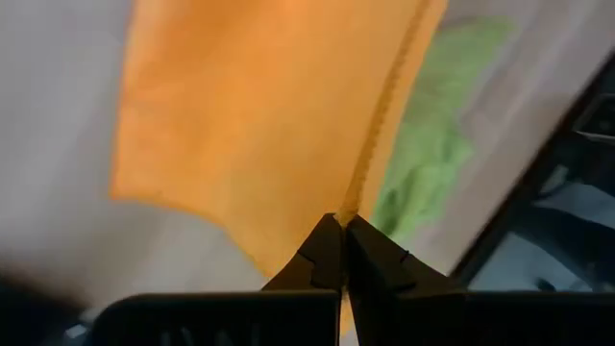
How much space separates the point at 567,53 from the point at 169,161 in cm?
38.3

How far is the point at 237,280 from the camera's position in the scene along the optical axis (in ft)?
0.987

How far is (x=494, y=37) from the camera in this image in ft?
0.918

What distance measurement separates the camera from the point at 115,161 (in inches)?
10.20

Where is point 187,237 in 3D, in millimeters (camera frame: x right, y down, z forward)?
(-112, 57, 284)

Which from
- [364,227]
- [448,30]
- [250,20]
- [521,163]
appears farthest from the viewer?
[521,163]

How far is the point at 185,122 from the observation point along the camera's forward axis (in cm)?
25.7

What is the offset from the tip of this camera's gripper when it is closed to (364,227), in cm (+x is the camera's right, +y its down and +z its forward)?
(0.6, -0.4, -1.8)

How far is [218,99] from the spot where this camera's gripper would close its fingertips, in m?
0.184

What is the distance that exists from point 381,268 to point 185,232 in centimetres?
25.3

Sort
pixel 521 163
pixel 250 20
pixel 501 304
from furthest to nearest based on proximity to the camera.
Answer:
1. pixel 521 163
2. pixel 250 20
3. pixel 501 304

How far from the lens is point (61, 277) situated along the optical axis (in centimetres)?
27.5

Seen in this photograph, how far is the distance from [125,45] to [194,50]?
0.053m

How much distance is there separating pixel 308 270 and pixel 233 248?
243 millimetres

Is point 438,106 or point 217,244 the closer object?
point 438,106

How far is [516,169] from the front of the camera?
1.046 feet

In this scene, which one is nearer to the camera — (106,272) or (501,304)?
(501,304)

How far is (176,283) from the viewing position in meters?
0.293

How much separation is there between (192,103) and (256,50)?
0.067 metres

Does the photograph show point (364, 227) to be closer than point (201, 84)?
Yes

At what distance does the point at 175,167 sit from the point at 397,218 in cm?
19.8

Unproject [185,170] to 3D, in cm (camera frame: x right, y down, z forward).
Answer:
(-10.7, -0.5, 26.6)

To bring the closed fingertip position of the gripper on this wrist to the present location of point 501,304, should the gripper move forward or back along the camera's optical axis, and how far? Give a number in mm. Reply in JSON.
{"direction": "back", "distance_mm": 75}

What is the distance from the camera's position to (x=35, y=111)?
24.2cm

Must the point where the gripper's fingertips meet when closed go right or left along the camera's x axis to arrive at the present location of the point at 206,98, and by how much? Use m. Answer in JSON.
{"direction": "left", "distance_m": 0.095}

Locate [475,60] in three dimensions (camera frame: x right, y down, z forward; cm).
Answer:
(14.4, -10.1, 26.9)

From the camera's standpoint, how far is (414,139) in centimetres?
25.4
